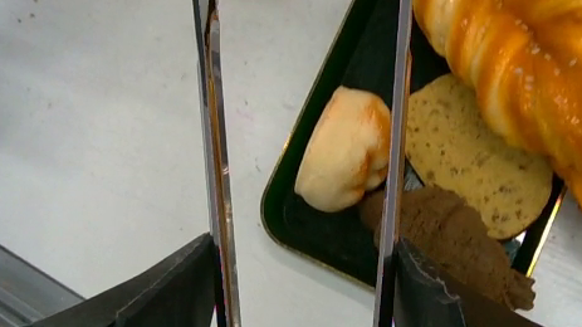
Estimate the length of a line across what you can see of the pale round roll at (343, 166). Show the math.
Actual size ≈ 7.6 cm
Endpoints: (328, 212), (370, 93)
Size in pixels = √((370 - 328)² + (212 - 93)²) = 126 px
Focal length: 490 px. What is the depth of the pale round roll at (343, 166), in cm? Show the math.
Distance from the camera = focal length · actual size / size in pixels = 490 · 7.6 / 126 = 29.6 cm
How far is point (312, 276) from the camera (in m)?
0.355
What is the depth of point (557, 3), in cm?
24.9
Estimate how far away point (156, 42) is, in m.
0.436
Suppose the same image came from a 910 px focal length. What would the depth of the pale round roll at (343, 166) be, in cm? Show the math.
Distance from the camera = focal length · actual size / size in pixels = 910 · 7.6 / 126 = 54.9 cm
